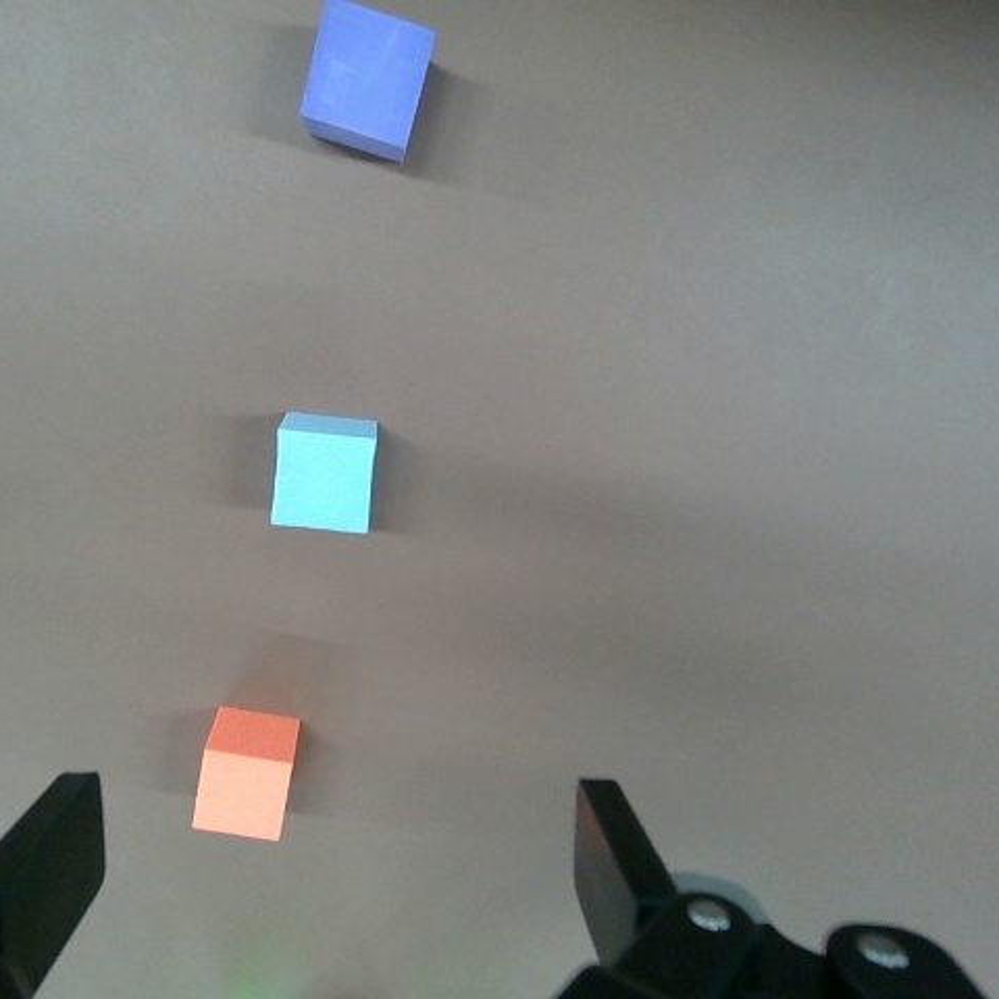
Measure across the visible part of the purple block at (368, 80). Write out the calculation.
Real size ≈ 6.0 cm
Edge pixels: (310, 65), (421, 94)
Size in pixels = √((421 - 310)² + (94 - 65)²) = 115 px
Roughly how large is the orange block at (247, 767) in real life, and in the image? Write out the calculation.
Real size ≈ 8.3 cm
Edge pixels: (236, 836), (256, 713)
Size in pixels = √((256 - 236)² + (836 - 713)²) = 125 px
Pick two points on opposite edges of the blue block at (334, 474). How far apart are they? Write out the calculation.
Real size ≈ 5.9 cm
Edge pixels: (274, 468), (374, 478)
Size in pixels = √((374 - 274)² + (478 - 468)²) = 100 px
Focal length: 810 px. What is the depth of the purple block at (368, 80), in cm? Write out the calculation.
Distance from the camera = focal length · real size / size in pixels = 810 · 6.0 / 115 = 42.3 cm
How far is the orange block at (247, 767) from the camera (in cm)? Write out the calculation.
Distance from the camera = focal length · real size / size in pixels = 810 · 8.3 / 125 = 53.8 cm
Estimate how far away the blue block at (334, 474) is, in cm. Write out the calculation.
Distance from the camera = focal length · real size / size in pixels = 810 · 5.9 / 100 = 47.8 cm
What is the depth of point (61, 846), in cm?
13.1
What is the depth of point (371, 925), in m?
0.647
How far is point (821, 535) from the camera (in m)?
0.569
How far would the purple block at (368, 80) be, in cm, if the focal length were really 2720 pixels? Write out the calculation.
Distance from the camera = focal length · real size / size in pixels = 2720 · 6.0 / 115 = 141.9 cm
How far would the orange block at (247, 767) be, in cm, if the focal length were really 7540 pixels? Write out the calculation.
Distance from the camera = focal length · real size / size in pixels = 7540 · 8.3 / 125 = 500.7 cm
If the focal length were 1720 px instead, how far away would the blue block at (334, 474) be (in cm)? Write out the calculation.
Distance from the camera = focal length · real size / size in pixels = 1720 · 5.9 / 100 = 101.5 cm
